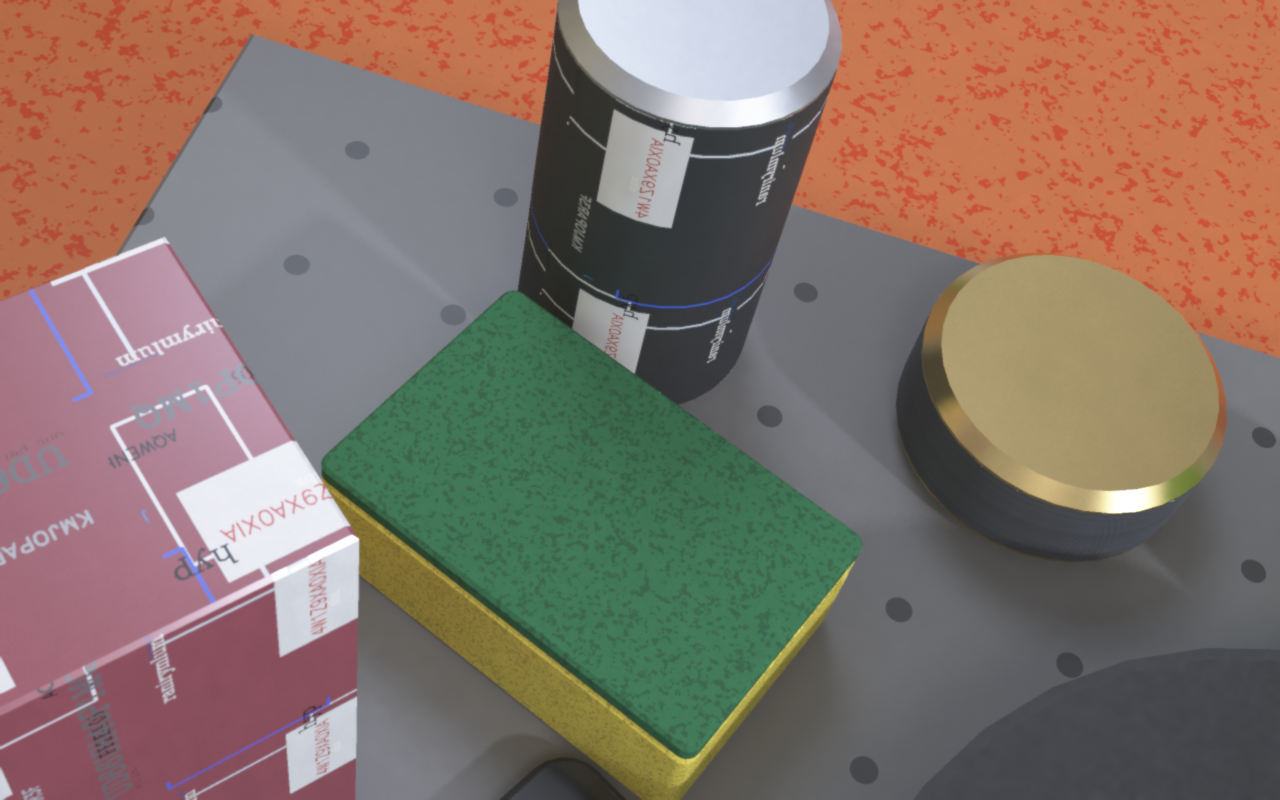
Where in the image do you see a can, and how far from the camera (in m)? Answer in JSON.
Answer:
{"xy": [1059, 407], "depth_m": 0.444}

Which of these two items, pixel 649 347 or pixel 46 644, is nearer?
pixel 46 644

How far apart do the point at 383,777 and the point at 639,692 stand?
0.069 metres

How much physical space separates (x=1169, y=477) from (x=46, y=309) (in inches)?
11.34

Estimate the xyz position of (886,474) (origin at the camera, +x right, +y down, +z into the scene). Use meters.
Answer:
(0.068, 0.021, 0.466)

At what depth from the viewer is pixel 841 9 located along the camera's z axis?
1.465 meters

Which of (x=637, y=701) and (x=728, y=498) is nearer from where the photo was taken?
(x=637, y=701)

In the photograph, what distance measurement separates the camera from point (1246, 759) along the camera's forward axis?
41.1cm

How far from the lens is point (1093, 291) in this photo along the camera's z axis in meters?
0.468

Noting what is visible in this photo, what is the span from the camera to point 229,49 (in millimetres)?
1336

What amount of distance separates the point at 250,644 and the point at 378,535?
0.454 ft

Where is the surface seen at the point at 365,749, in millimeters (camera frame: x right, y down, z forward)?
(-65, 83, 401)

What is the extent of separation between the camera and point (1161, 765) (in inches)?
16.06

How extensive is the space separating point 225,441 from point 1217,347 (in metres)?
0.346

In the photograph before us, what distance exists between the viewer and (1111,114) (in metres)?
1.441

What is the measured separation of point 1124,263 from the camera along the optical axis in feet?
4.423

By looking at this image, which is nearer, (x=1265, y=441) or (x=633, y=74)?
(x=633, y=74)

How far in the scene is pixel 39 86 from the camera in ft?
4.221
